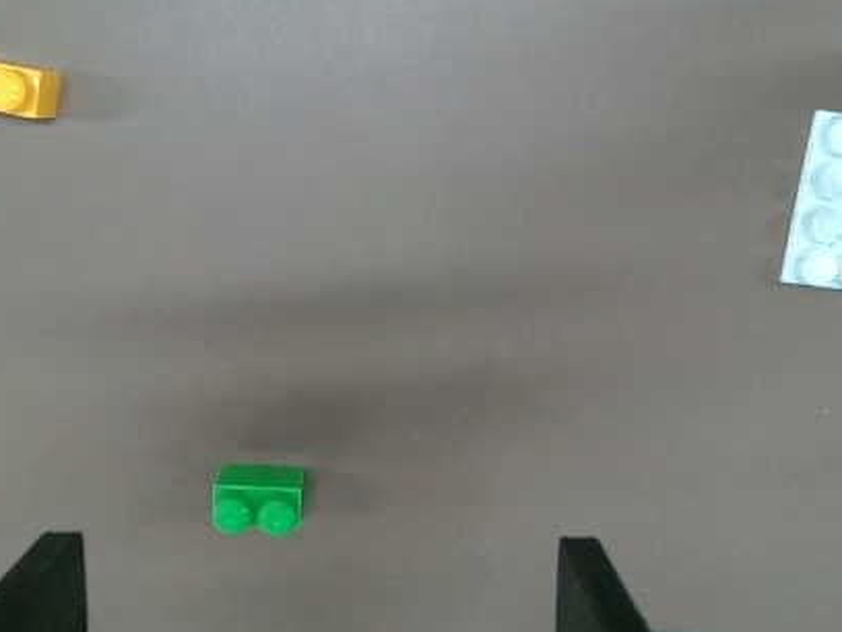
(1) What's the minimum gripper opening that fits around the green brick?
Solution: 6.2 centimetres
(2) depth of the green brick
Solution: 56.3 centimetres
